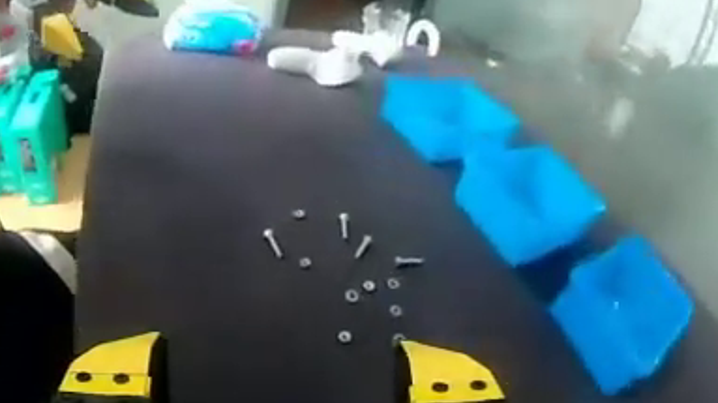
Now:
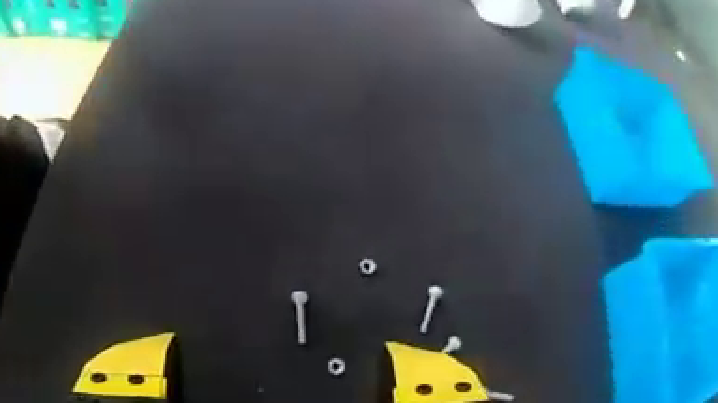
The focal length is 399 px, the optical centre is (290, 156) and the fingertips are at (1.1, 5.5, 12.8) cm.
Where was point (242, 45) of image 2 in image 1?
[181, 130]
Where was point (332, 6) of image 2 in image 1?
[226, 98]
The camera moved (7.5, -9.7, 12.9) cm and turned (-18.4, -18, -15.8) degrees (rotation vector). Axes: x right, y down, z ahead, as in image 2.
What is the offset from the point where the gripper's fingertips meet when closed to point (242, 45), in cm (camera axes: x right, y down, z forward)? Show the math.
Same point in image 1: (181, 130)
Lens distortion: small
Without the rotation = (181, 130) rotated by (18.4, 18, 15.8) degrees = (335, -16)
Shift in x = 335 - 242 = 93 px
Pixels from centre = 335 - 290 = 45 px
Depth = (focal length × move right - pixels from centre × move ahead) / shift = (399 × 7.5 - 45 × 12.9) / 93 = (2992.5 - 580.5) / 93 = 2412 / 93 = 25.9 cm
Right of the camera ≈ -3.2 cm
Down from the camera ≈ -7.5 cm
Offset = (right, down, depth) - fingertips = (-3.2, -7.5, 25.9) - (1.1, 5.5, 12.8) = (-4.3, -13.0, 13.1) cm
Between the fingers? no
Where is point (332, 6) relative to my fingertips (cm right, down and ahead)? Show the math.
Same point in image 1: (226, 98)
Lens distortion: too large to triangulate
Depth ≈ 30.5 cm
Right of the camera ≈ 3.4 cm
Down from the camera ≈ -12.2 cm
Offset = (right, down, depth) - fingertips = (3.4, -12.2, 30.5) - (1.1, 5.5, 12.8) = (2.3, -17.7, 17.7) cm
Between the fingers? no
